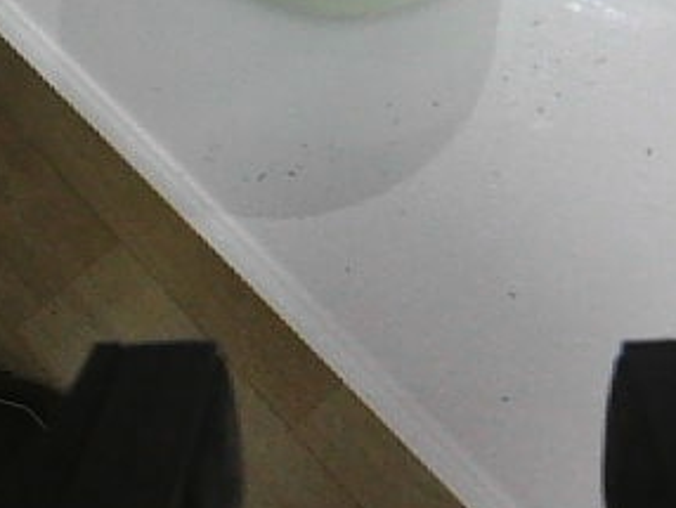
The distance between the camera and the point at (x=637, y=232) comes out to 34.1 centimeters.
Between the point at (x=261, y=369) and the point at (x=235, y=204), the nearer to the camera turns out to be the point at (x=235, y=204).
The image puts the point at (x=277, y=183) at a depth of 34.6 centimeters.
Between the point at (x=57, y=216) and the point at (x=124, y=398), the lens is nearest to the point at (x=124, y=398).
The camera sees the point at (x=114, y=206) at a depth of 116.7 centimeters.
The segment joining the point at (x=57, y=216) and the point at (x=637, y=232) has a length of 90.3 centimeters.
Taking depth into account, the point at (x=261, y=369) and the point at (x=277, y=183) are 79.3 centimeters apart.
